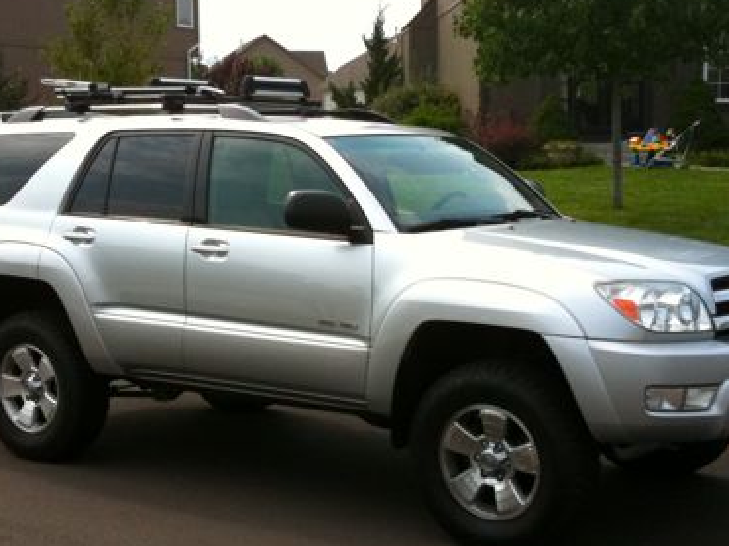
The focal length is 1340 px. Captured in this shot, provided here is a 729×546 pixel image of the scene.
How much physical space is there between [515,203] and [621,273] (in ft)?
4.95

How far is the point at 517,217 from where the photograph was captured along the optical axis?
684cm

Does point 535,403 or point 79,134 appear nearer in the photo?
point 535,403

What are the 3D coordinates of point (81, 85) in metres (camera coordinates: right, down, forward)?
(-1.72, -1.14, 8.11)

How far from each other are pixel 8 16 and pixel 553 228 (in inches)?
1286

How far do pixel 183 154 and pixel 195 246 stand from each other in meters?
0.61

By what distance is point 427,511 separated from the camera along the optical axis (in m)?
6.47

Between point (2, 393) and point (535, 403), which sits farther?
point (2, 393)

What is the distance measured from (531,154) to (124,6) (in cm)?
933

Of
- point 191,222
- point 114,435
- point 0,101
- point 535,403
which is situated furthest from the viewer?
point 0,101

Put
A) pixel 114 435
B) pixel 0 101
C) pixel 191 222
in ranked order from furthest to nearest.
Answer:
1. pixel 0 101
2. pixel 114 435
3. pixel 191 222

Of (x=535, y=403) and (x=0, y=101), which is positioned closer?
(x=535, y=403)

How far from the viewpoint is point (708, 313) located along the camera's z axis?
5640 mm

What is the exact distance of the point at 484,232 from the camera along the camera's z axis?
20.6 ft

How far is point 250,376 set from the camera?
651cm

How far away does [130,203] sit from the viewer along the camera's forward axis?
23.4 ft

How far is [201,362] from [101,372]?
74 cm

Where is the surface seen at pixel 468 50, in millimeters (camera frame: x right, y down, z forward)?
(2311, -4948, 29760)

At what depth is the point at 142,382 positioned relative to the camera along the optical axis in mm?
7077

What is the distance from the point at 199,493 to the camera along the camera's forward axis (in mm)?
6789

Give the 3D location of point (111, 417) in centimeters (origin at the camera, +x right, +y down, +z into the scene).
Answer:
(-164, 94, 865)

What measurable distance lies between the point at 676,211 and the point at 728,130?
1203 cm

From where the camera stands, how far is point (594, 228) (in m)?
6.74
